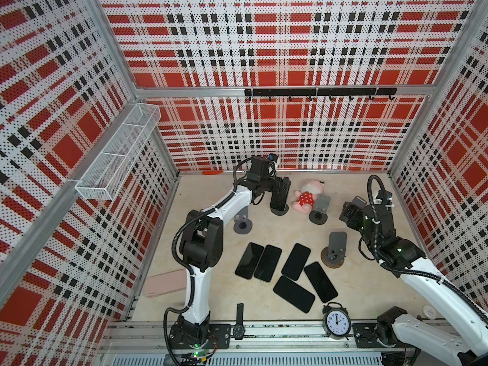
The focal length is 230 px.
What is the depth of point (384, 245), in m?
0.57
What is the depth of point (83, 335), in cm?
67.4
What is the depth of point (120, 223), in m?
0.84
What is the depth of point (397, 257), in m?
0.52
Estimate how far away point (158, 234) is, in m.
1.02
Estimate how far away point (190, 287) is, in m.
0.59
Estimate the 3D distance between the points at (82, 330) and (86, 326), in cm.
1.3
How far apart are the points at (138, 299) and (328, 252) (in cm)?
71.8
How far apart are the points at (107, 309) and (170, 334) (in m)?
0.23
